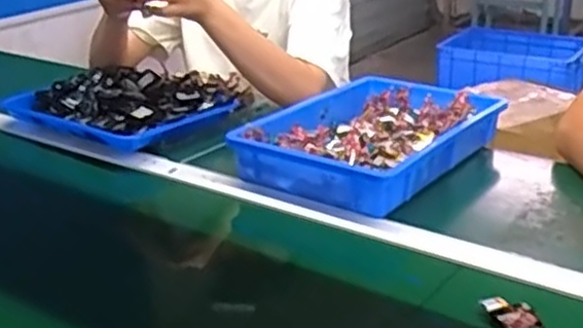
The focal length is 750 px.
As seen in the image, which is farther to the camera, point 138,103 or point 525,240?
point 138,103

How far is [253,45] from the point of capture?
1.113 metres

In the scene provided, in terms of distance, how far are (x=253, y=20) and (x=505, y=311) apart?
30.27 inches

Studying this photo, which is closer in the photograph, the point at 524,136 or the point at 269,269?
the point at 269,269

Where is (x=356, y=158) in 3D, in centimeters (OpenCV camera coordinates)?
(8.2, -0.6, 94.5)

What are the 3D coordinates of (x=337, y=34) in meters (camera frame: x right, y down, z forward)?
(0.076, -0.213, 1.229)

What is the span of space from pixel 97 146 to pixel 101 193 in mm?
112

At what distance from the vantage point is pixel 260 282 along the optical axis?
139.4 centimetres

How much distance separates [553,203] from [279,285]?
649mm

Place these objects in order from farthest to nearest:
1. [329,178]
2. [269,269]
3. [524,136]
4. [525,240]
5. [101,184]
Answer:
[524,136] → [269,269] → [101,184] → [329,178] → [525,240]

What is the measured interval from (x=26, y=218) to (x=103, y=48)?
305 mm

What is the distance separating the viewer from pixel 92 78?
119.4cm

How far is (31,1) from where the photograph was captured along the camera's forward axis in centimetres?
234.6

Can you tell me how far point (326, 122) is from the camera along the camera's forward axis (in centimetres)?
108.6

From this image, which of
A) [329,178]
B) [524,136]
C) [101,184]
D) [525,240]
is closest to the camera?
[525,240]

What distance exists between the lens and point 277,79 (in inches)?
45.46

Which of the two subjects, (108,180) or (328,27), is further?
(328,27)

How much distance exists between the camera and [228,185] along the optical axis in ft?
3.191

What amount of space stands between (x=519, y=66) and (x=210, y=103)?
190.9cm

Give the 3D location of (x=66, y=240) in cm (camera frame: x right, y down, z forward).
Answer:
(-37.0, 12.5, 122.5)

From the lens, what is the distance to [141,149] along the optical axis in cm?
103.6

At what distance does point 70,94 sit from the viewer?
1.159 metres

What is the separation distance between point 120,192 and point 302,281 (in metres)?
0.438
